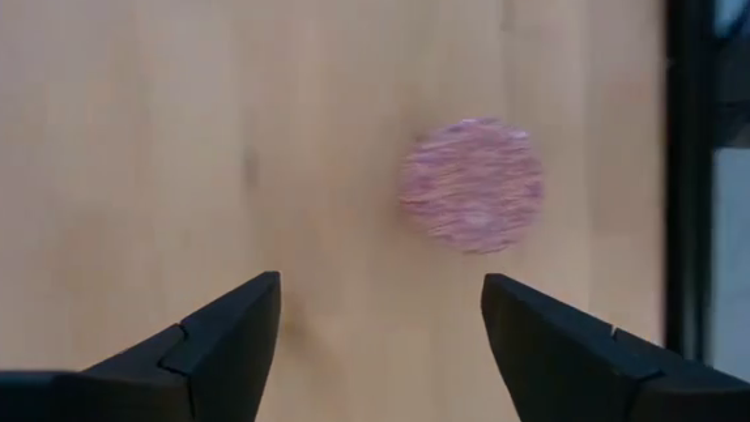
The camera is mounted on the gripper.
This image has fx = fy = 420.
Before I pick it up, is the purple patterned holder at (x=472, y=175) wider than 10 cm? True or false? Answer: False
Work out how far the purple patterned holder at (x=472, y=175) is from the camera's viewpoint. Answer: 18.8 cm
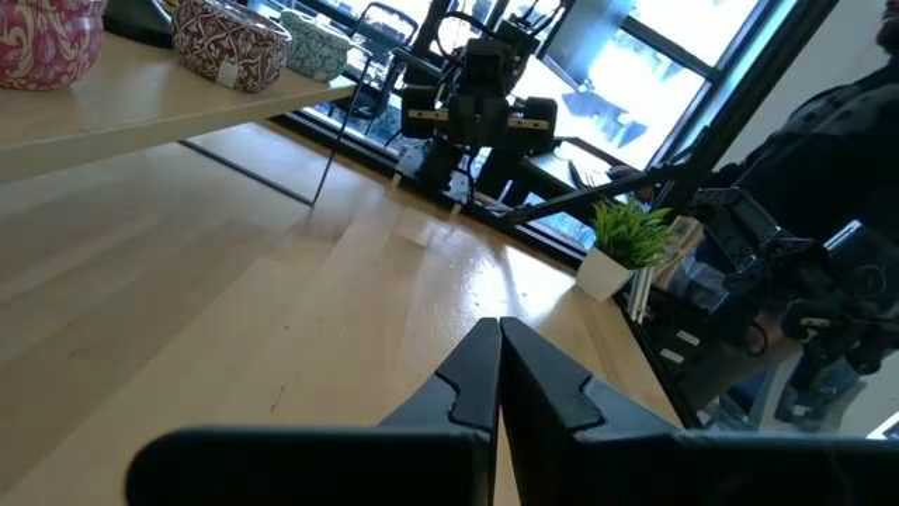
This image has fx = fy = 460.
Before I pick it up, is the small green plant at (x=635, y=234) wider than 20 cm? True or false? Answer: False
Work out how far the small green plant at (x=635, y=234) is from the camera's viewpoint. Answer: 66.0 cm
